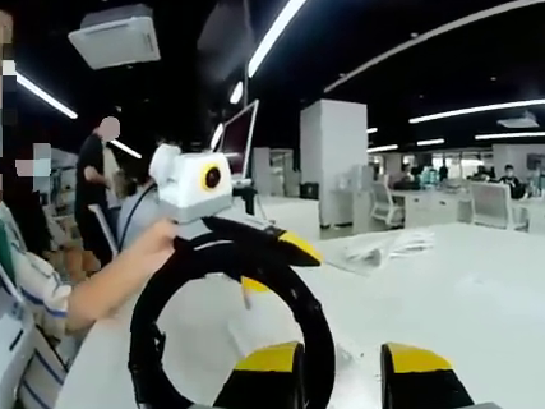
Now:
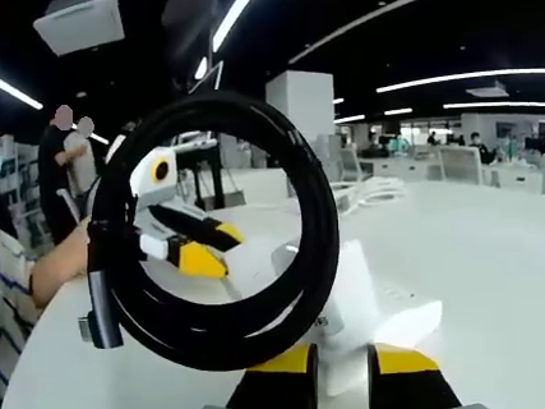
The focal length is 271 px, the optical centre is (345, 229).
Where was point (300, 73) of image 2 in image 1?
[334, 102]
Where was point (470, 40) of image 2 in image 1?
[501, 70]
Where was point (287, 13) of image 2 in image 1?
[321, 42]
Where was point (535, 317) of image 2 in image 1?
[539, 396]
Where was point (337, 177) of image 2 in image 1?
[369, 208]
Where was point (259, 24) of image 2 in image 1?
[294, 52]
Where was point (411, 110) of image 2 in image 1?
[443, 141]
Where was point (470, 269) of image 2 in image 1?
[489, 341]
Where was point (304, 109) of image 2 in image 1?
[338, 138]
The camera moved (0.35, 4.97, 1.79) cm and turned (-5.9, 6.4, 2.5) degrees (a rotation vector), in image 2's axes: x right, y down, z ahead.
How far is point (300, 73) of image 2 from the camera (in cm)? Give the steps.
Match in image 1: (334, 102)
Lens distortion: too large to triangulate
Depth by eye ≈ 457.1 cm
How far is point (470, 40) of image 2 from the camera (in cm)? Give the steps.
Match in image 1: (501, 70)
Lens distortion: too large to triangulate
Depth by eye ≈ 293.5 cm
